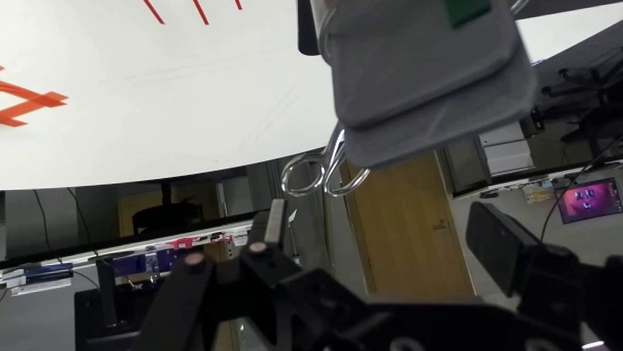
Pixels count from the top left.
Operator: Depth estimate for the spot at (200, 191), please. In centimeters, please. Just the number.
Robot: 359
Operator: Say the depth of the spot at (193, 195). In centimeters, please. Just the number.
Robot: 328
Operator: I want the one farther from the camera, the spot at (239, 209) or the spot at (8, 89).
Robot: spot at (239, 209)
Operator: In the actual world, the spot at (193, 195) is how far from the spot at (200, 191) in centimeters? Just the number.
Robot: 30
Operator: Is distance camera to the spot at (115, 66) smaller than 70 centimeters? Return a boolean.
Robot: True
